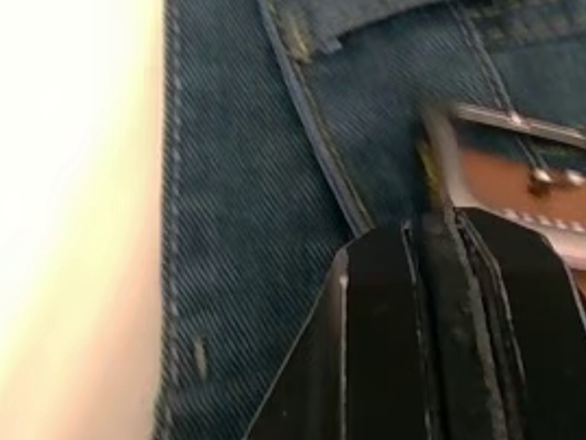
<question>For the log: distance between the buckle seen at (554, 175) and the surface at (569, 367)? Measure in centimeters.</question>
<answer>Approximately 5.0 cm.</answer>
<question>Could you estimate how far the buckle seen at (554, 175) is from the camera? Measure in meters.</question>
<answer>0.109 m from the camera.</answer>
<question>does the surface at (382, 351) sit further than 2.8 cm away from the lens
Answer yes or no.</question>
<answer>Yes.</answer>
